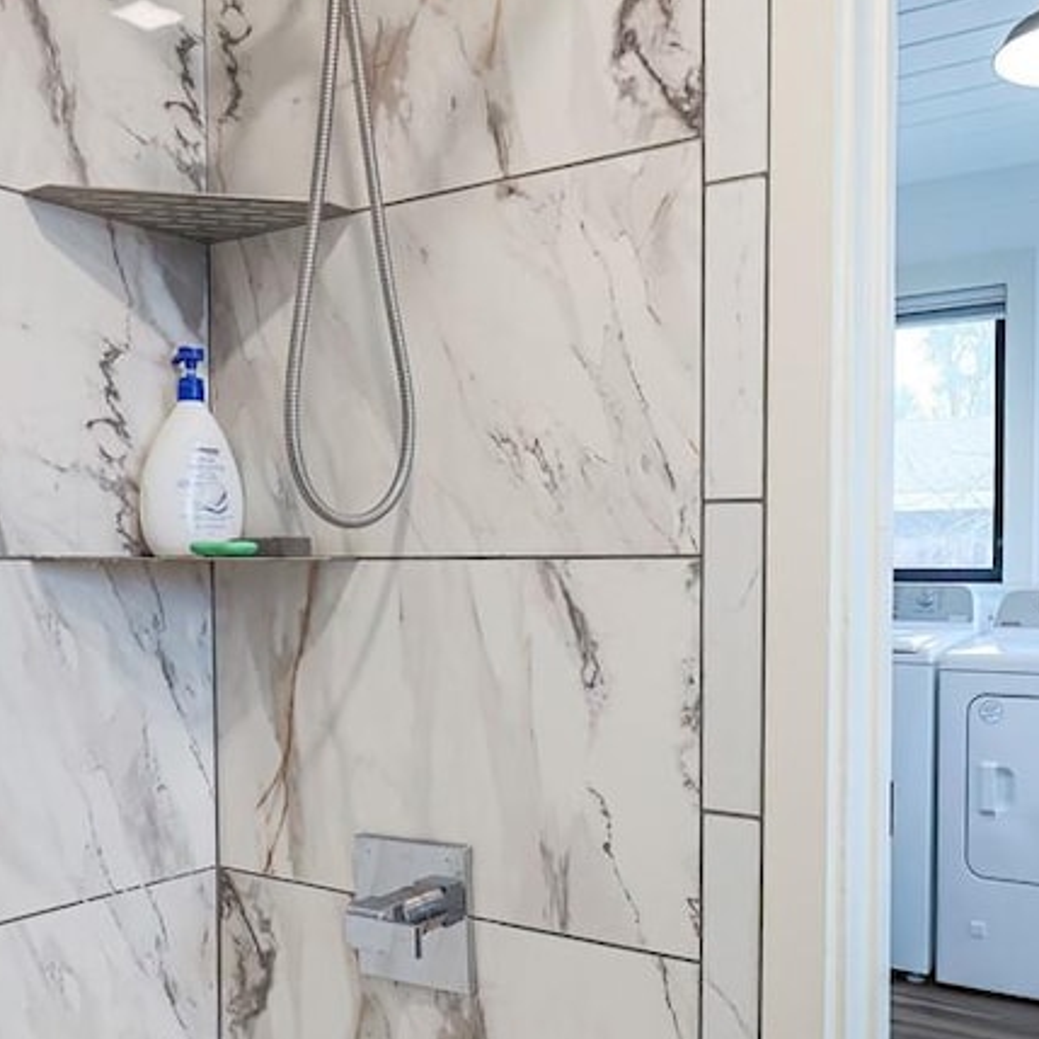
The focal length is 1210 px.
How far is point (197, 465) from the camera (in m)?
1.394
